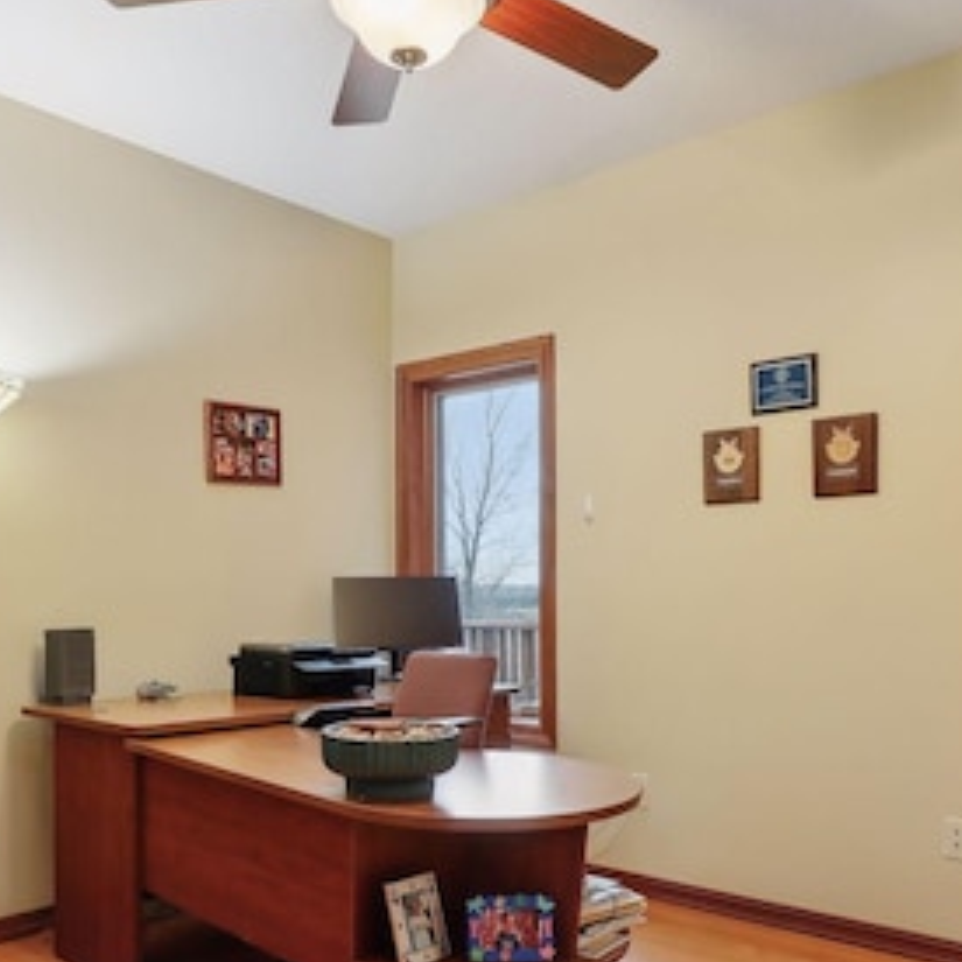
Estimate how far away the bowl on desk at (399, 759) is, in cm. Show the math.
Edges: (320, 759), (458, 759)
Real size ≈ 27.5 cm
Apparent size = 458 − 320 = 138 px
Focal length ≈ 1000 px
Depth = focal length × real size / apparent size = 1000 × 27.5 / 138 = 199.3 cm
